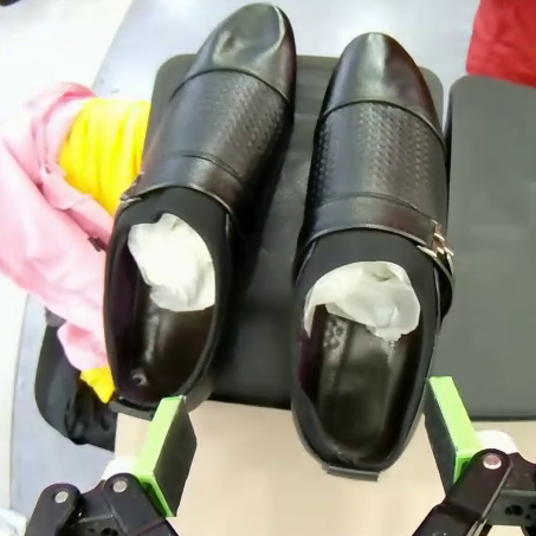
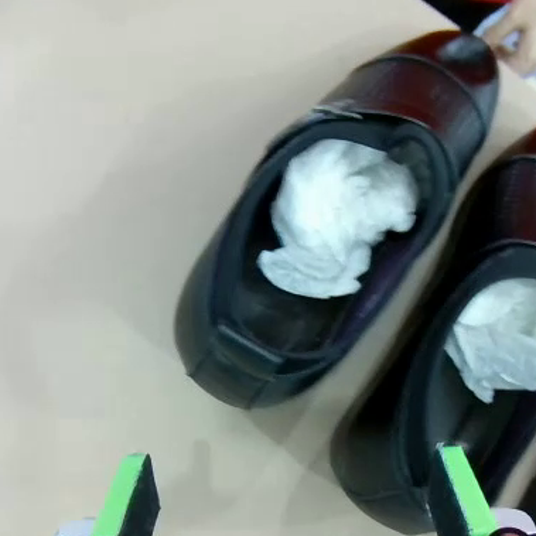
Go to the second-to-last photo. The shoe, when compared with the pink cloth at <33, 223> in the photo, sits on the right.
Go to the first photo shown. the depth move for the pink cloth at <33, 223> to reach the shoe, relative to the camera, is closer
